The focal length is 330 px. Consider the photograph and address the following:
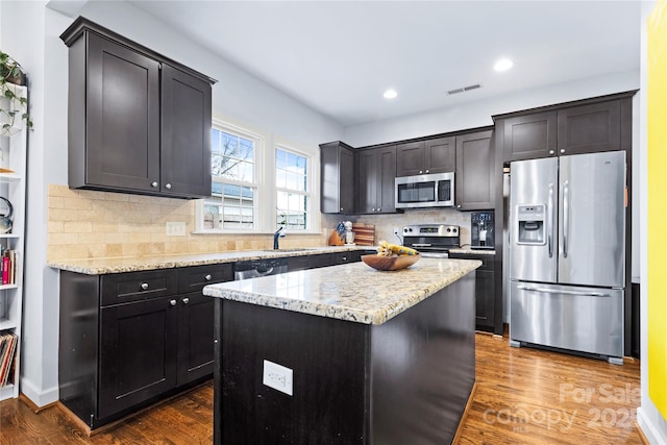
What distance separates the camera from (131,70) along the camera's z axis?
7.62ft

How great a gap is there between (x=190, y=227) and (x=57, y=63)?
4.87 ft

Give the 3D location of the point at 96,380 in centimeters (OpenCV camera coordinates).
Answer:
(-132, 88, 185)

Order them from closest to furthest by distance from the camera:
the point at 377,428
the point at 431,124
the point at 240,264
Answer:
the point at 377,428 < the point at 240,264 < the point at 431,124

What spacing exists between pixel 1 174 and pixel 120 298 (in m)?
1.17

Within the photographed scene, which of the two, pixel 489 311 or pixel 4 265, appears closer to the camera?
pixel 4 265

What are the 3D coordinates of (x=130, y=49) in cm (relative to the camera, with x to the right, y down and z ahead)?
(-140, -120, 231)

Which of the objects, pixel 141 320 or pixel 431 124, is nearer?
pixel 141 320

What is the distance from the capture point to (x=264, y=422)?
1.13 metres

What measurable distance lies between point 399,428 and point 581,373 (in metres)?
2.57

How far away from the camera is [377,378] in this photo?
97 cm

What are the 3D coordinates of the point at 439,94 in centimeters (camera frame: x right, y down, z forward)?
(136, -165, 427)

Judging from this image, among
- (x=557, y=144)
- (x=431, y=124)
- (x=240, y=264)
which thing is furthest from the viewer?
(x=431, y=124)

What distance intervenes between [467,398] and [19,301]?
3012mm

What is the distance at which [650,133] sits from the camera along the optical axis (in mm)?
1844

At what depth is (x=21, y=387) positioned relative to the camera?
2275 millimetres

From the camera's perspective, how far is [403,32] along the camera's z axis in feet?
9.74

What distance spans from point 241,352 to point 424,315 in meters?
0.74

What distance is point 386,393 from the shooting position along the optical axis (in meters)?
1.03

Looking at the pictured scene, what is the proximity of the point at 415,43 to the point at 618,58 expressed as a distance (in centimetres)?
214

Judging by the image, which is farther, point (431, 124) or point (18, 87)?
point (431, 124)

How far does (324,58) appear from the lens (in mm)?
3414

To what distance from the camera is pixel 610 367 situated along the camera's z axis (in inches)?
116
